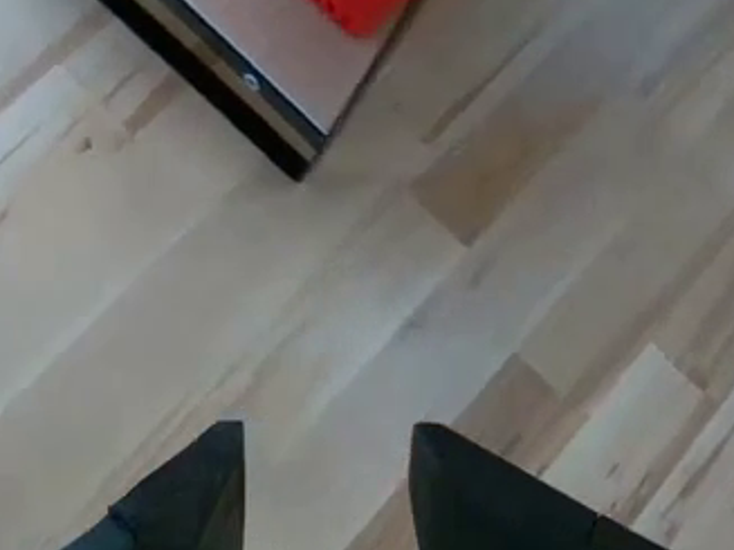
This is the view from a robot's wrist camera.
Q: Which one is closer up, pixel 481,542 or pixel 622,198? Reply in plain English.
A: Pixel 481,542 sits closer.
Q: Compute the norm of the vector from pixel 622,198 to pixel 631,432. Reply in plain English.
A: approx 10.7 cm
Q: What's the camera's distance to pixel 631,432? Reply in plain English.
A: Close to 33.3 cm.
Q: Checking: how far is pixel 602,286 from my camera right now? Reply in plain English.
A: Looks like 34.5 cm.
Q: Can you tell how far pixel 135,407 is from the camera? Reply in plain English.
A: About 27.5 cm from the camera.
